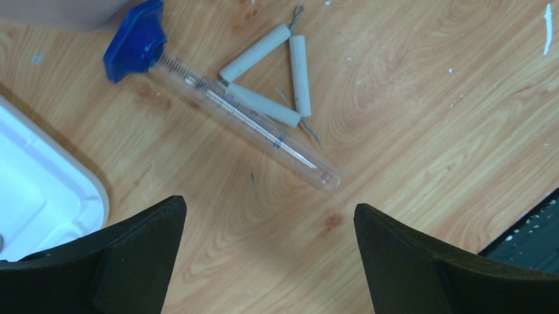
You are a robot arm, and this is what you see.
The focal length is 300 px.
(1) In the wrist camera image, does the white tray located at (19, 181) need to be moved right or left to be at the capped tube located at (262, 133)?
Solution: Right
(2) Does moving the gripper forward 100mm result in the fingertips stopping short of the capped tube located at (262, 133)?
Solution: No
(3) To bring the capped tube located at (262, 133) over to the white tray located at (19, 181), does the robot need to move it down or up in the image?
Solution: Down
